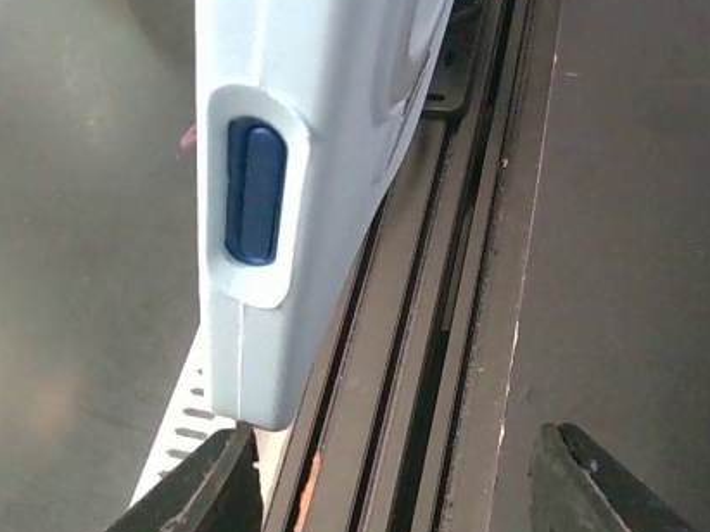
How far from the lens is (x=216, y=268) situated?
0.065 metres

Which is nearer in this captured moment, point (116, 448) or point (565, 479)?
point (565, 479)

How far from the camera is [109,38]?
0.524 m

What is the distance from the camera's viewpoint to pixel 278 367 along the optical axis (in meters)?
0.075

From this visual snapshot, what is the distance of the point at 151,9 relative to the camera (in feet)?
1.752

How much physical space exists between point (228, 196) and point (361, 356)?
306 mm

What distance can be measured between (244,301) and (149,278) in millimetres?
358

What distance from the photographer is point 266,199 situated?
0.188 feet

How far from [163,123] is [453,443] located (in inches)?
11.53

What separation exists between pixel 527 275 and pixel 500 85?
14.1 centimetres

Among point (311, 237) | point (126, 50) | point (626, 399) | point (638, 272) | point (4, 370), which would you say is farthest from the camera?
point (126, 50)

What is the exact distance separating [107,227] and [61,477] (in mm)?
153

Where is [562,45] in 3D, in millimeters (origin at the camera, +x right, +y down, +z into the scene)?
(139, -148, 440)

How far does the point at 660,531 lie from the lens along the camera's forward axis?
6.3 centimetres

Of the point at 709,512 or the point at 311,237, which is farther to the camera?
the point at 709,512

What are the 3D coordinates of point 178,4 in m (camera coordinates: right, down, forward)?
(-0.140, -0.209, 0.530)

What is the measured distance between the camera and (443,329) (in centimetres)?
35.9

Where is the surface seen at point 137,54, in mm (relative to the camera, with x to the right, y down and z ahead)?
(-165, -161, 509)

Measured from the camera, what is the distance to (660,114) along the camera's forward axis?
1.310ft

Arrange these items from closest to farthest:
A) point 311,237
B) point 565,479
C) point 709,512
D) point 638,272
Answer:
point 311,237 → point 565,479 → point 709,512 → point 638,272

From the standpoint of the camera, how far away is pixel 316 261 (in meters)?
0.064

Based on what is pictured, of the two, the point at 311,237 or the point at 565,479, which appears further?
the point at 565,479

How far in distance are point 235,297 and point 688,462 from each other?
301 mm
